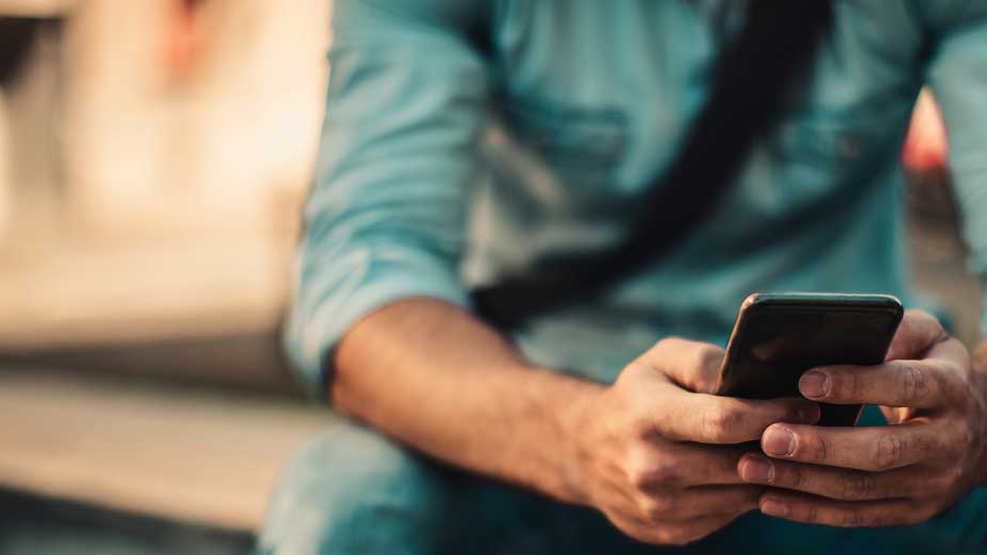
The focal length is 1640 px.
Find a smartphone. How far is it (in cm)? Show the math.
Pixel: (805, 342)
Endpoints: (722, 365), (904, 313)
Size in pixels = √((904 − 722)² + (365 − 313)²) = 189 px
True size ≈ 8.0 cm
Distance from the camera = focal length × true size / size in pixels = 1640 × 8.0 / 189 = 69.4 cm
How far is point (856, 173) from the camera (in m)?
1.012
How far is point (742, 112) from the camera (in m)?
0.981
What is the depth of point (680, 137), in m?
0.999
